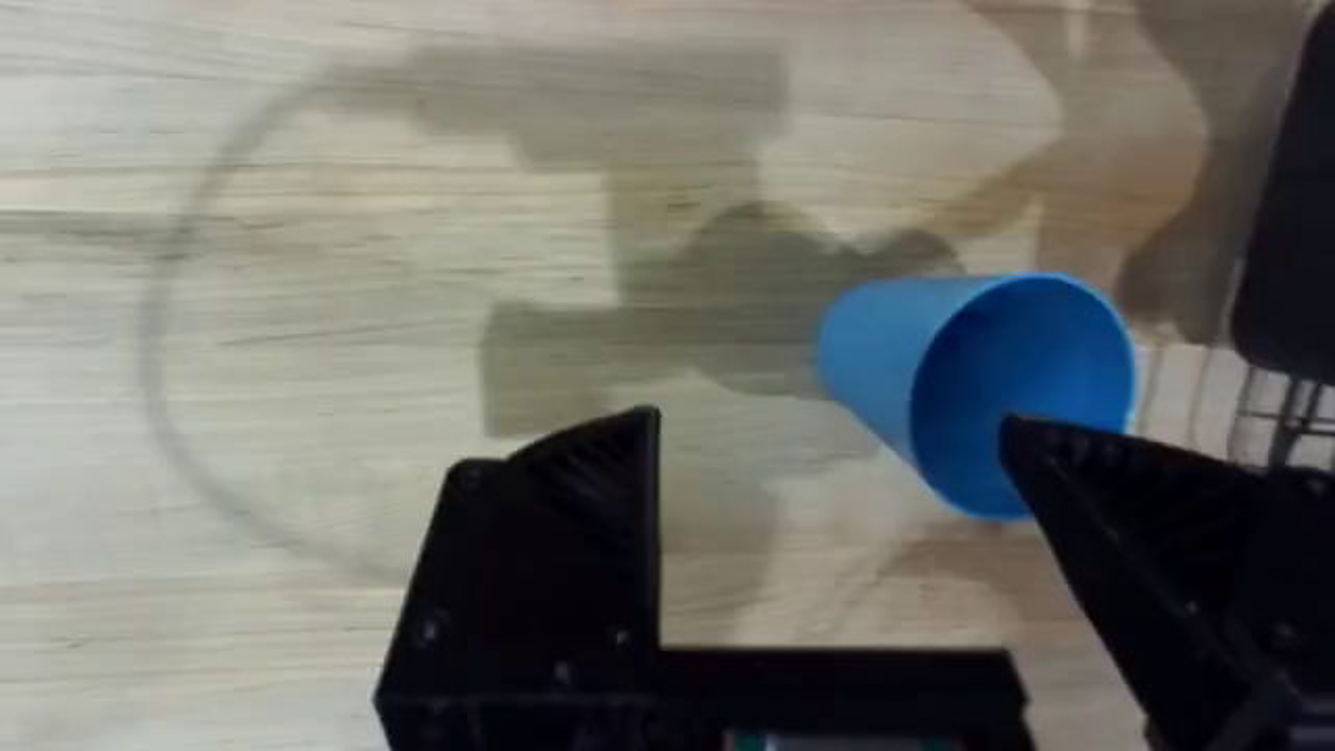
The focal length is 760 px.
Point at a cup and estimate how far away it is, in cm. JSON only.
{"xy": [975, 386], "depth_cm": 28.7}
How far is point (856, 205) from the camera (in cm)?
31.0
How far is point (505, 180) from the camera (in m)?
0.285
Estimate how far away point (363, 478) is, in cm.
29.8
